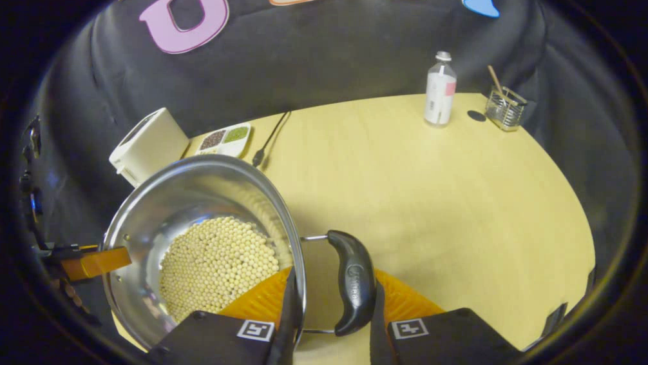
[request] What distance separates the surface at (349, 186) from the camera (centimetres)?
[reply] 35.2
[request] How far back from the lens is the surface at (489, 149) (centimetres)?
[reply] 34.2
[request] Need depth of the surface at (380, 57) from the camera. (in centimetres)
[reply] 41.8
[request] What distance separates the surface at (330, 175) from the camera (centimetres)?
[reply] 37.5
